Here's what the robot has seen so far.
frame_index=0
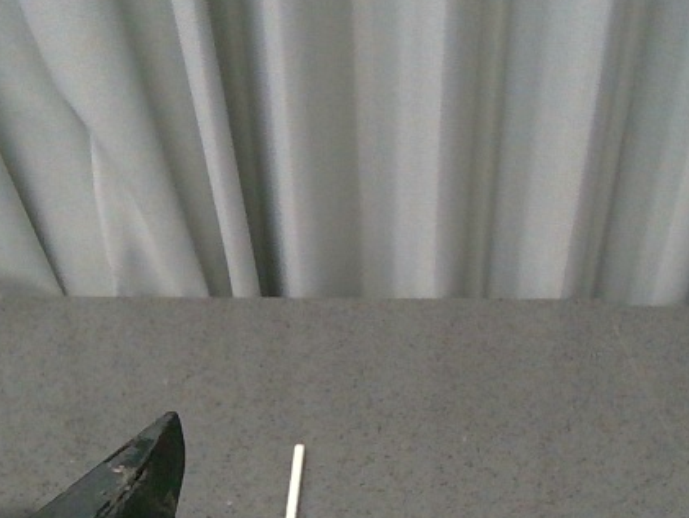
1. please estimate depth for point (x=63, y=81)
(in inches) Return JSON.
{"answer_in": 22.7}
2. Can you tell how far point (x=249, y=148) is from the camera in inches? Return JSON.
{"answer_in": 25.4}
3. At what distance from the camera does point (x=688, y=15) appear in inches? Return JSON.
{"answer_in": 22.1}
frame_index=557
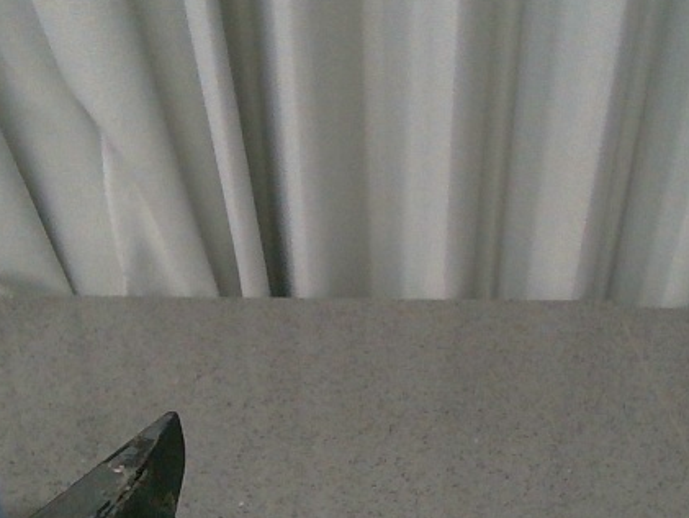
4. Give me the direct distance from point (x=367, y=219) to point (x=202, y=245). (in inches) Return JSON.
{"answer_in": 6.8}
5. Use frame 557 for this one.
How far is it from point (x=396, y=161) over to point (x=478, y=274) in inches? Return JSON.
{"answer_in": 6.1}
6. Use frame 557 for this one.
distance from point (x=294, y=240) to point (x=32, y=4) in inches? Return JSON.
{"answer_in": 12.2}
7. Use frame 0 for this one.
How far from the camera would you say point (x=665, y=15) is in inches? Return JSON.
{"answer_in": 22.5}
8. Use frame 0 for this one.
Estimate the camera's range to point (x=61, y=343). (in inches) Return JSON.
{"answer_in": 24.6}
